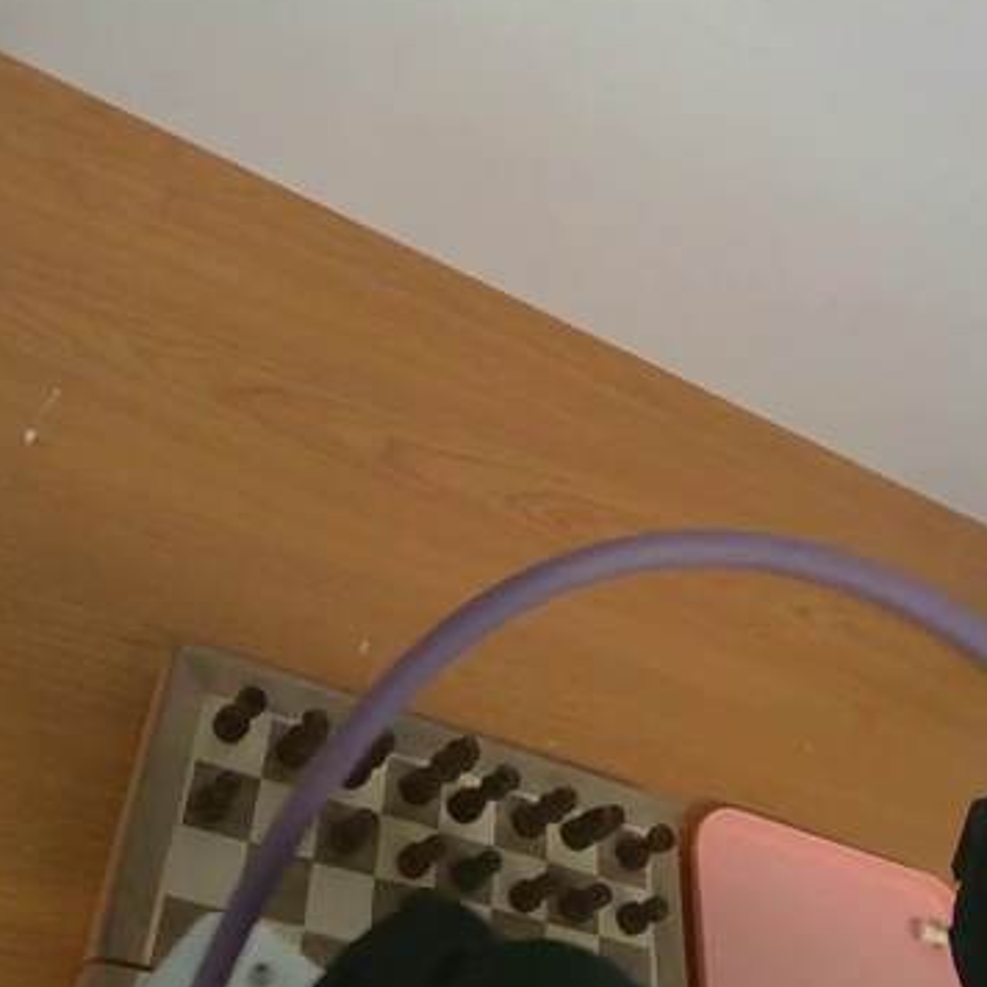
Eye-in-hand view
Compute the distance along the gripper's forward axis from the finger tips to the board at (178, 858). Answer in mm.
269 mm
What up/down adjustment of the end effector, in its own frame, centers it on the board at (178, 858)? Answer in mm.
Down: 263 mm
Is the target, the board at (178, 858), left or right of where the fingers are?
Left
